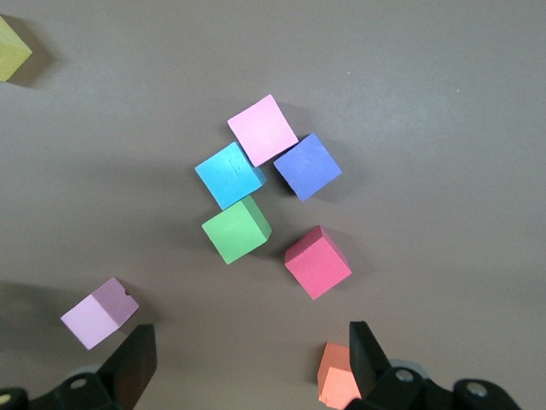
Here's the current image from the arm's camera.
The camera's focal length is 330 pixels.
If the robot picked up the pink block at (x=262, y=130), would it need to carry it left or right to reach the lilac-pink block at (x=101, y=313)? left
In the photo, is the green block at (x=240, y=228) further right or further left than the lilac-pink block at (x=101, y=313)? right
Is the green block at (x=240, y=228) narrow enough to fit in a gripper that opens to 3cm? Nope.
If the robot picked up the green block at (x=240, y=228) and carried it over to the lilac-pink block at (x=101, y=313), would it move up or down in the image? down
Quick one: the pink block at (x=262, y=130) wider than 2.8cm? Yep.
